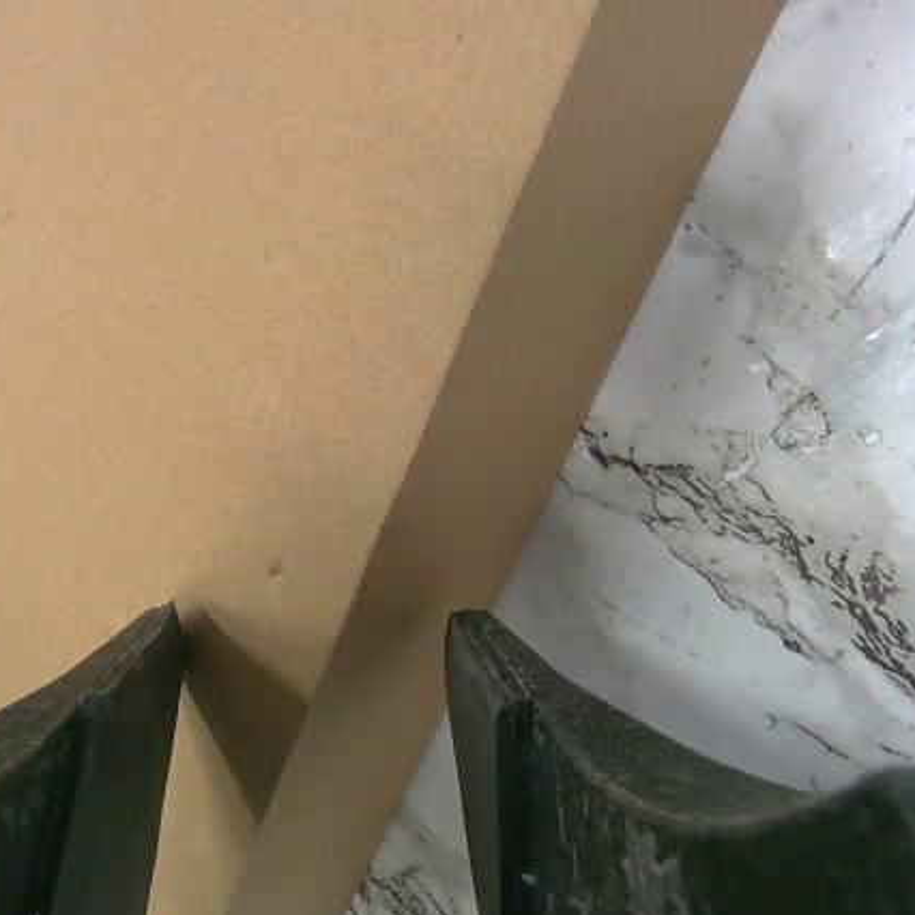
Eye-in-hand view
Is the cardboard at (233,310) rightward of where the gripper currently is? No
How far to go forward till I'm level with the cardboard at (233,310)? 0.032 m
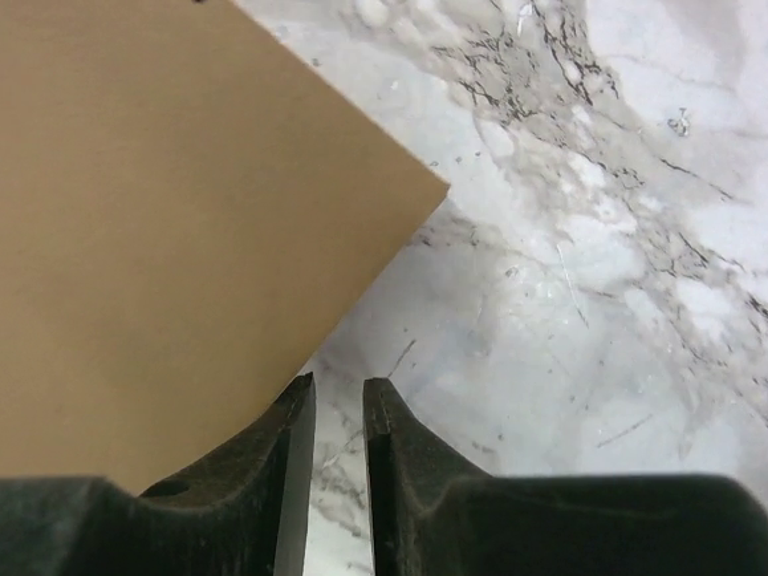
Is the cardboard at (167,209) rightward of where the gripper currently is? No
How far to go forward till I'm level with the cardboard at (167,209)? 0.019 m
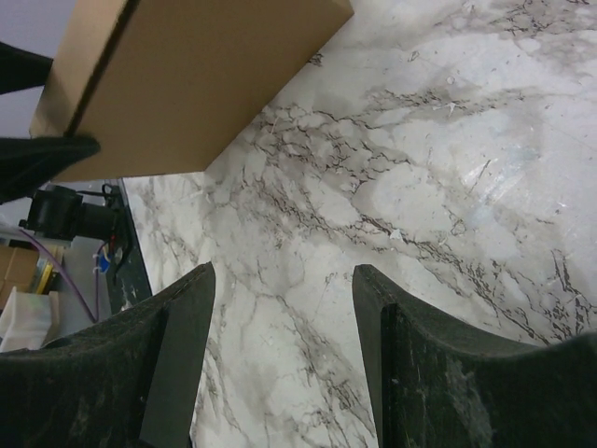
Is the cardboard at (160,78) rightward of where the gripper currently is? No
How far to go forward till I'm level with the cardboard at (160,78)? 0.192 m
